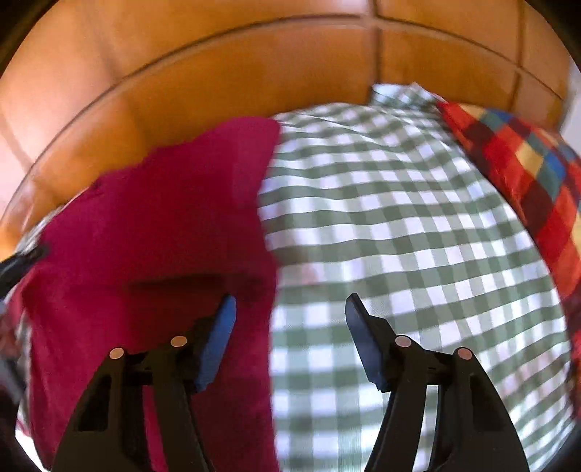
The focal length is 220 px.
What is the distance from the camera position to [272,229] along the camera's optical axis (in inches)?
6.44

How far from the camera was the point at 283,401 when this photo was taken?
0.337 ft

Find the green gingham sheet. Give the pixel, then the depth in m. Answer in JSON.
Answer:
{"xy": [399, 236], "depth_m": 0.146}

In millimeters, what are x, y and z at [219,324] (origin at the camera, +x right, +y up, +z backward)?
(-32, -36, -91)

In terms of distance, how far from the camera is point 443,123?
0.688 feet

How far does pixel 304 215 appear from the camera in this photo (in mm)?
167

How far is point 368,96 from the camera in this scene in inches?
11.59

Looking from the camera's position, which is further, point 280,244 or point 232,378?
point 280,244

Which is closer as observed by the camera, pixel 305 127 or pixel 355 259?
pixel 355 259

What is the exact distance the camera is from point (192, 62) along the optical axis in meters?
0.22

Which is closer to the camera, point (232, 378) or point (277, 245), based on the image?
point (232, 378)

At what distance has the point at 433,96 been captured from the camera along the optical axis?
0.706 ft

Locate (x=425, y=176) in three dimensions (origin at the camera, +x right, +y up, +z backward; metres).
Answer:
(0.123, 0.062, -0.174)

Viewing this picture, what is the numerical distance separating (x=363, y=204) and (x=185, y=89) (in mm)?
312

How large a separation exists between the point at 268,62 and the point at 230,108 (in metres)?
0.09

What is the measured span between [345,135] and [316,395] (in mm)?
230

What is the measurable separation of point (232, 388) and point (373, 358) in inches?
3.19

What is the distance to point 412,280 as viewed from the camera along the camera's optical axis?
0.13m
